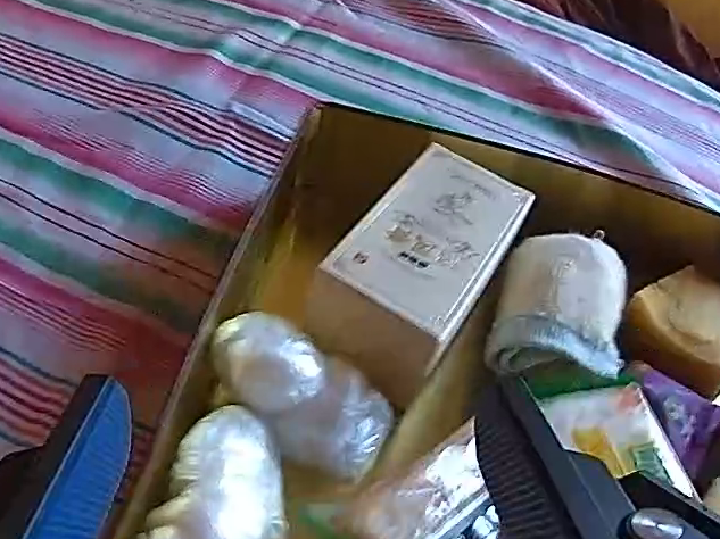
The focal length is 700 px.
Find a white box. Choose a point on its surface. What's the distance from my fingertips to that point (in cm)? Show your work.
Where the fingertips would meet: pixel (298, 382), depth ≈ 13.1 cm
White box: pixel (388, 300), depth ≈ 23.3 cm
Forward = object depth − fingertip depth = 23.3 − 13.1 = 10.2 cm
Right of the fingertips ≈ 3.0 cm
Down from the fingertips ≈ -0.1 cm
Distance = √(forward² + right² + down²) = √(10.2² + 3.0² + (-0.1)²) = 10.6 cm
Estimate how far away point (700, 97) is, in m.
0.47
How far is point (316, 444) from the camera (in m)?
0.22
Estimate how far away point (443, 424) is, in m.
0.26
